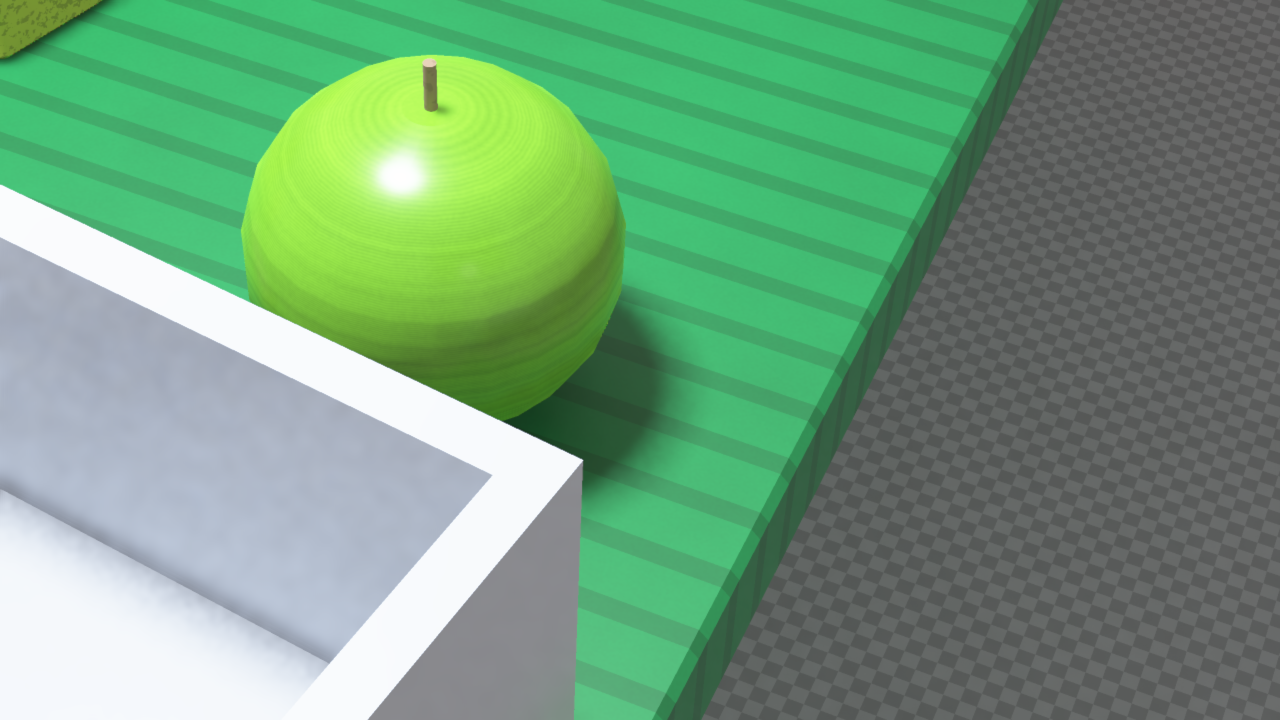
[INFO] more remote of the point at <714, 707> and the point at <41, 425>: point at <714, 707>
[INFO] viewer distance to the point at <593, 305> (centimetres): 41
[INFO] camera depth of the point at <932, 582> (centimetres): 140
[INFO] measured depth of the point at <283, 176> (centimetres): 40
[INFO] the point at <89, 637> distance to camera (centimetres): 40
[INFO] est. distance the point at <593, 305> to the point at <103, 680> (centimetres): 11
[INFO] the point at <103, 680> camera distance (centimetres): 39
